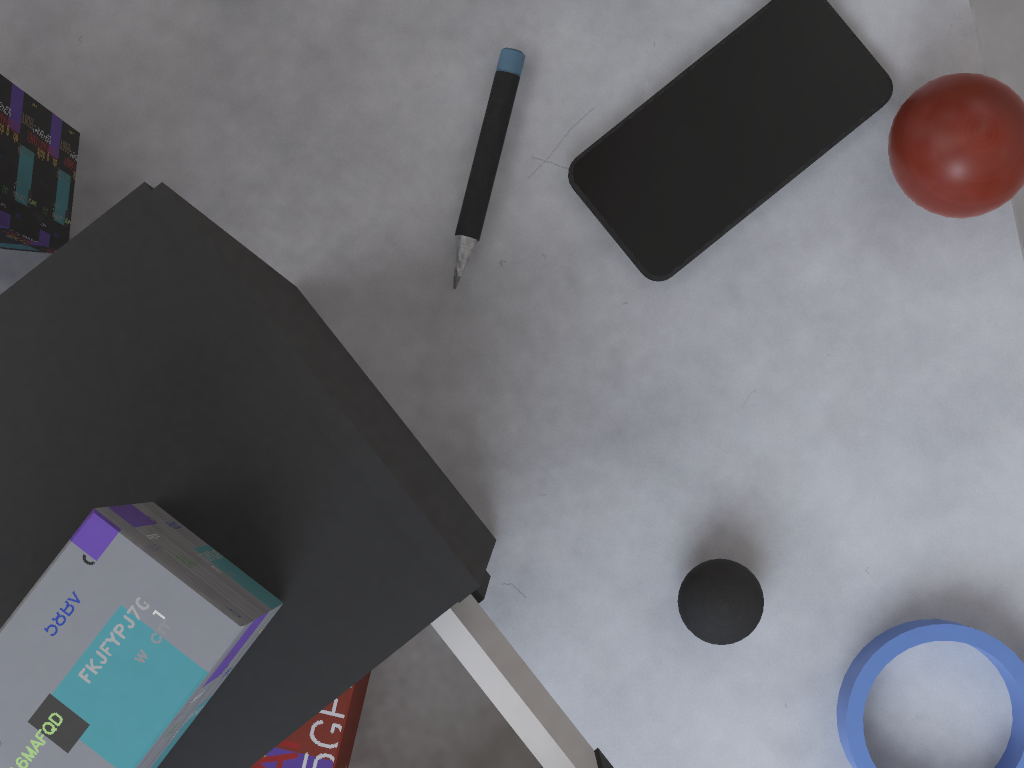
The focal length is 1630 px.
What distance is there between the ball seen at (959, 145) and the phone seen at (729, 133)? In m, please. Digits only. 0.112
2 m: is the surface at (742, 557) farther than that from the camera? no
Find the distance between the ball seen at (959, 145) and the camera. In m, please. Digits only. 0.725
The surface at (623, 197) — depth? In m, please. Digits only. 0.782
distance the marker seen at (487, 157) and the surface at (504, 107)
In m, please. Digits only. 0.026
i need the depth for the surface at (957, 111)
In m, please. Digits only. 0.727
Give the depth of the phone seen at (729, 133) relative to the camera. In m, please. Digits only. 0.783
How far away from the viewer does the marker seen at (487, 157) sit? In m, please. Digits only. 0.780
